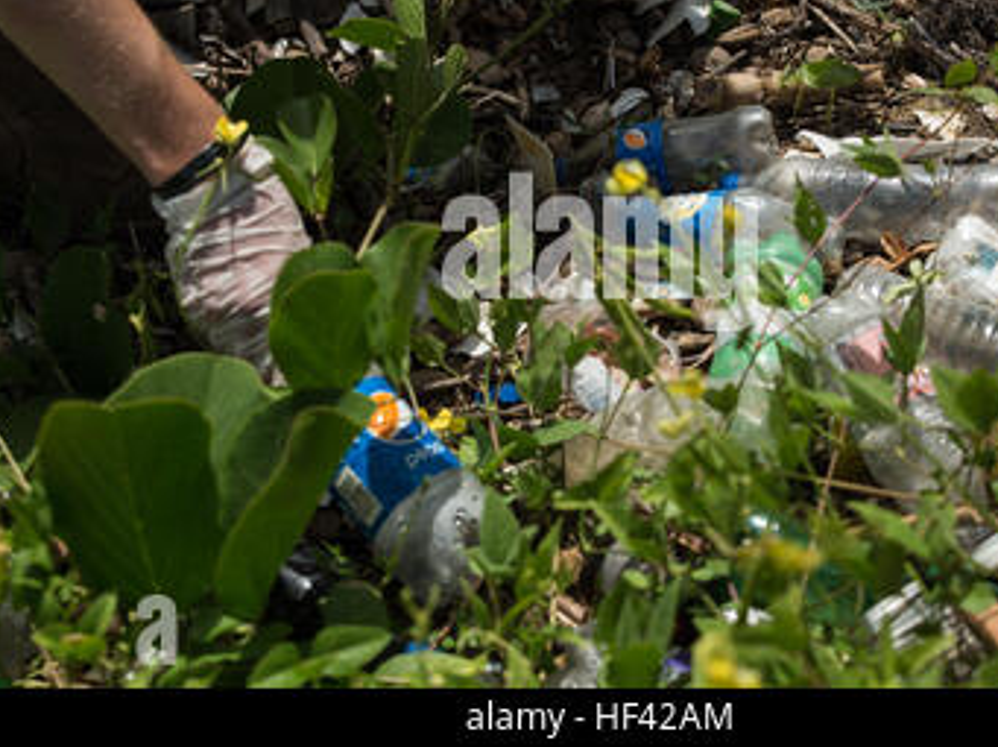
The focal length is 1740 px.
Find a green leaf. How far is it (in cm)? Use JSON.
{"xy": [282, 511], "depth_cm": 81.0}
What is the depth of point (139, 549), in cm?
82.7
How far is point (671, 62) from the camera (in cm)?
124.9
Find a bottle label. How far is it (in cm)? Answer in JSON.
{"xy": [387, 458], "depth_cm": 95.3}
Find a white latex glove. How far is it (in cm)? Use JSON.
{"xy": [232, 253], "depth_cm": 101.1}
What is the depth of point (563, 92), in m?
1.228
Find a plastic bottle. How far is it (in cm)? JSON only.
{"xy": [899, 194], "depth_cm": 115.1}
